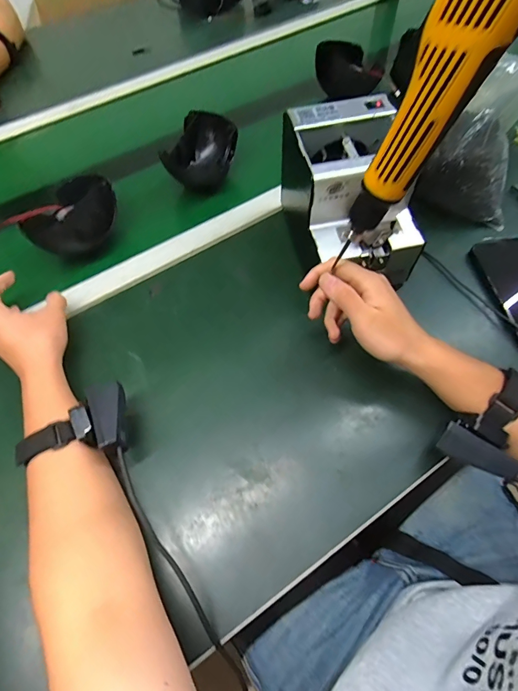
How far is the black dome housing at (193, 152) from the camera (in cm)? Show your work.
Endpoints: (228, 119), (181, 184)
Actual span ~ 12.7 cm
Span in pixels = sqrt((228 - 181)**2 + (184 - 119)**2) = 80 px
Focal length ~ 380 px
Depth = focal length * actual span / span in pixels = 380 * 12.7 / 80 = 60.3 cm
